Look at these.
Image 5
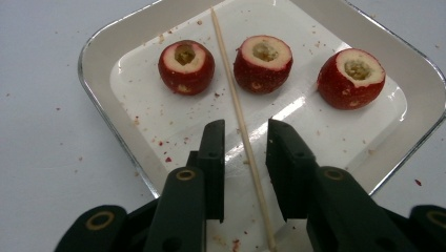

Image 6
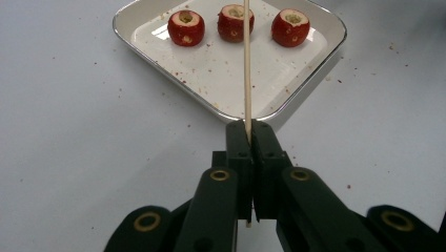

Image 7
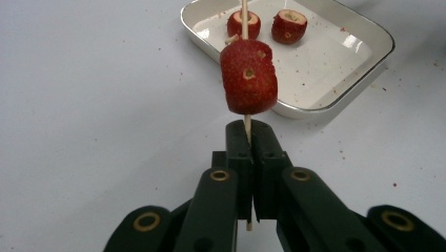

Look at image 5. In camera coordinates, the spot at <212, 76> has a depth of 5 in.
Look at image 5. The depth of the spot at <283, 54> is 5 in.
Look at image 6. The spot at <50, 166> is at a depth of 5 in.
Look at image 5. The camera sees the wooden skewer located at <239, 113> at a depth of 5 in.
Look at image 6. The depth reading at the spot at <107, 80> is 7 in.
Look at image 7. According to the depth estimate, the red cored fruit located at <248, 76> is 3 in from the camera.
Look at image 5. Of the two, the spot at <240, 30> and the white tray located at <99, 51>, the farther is the spot at <240, 30>.
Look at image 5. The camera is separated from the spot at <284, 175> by 3 in.
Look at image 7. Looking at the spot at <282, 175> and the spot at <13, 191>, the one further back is the spot at <13, 191>.
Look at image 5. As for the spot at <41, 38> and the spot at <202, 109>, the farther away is the spot at <41, 38>.
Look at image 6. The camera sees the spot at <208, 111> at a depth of 6 in.
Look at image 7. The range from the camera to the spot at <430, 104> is 7 in.
